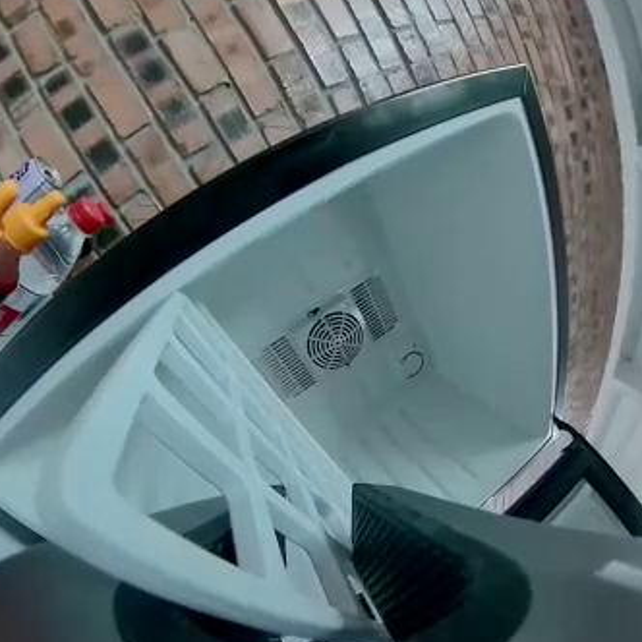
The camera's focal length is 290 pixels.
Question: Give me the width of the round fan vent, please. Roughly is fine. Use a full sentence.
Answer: The physical width of the round fan vent comes out to 8 centimetres.

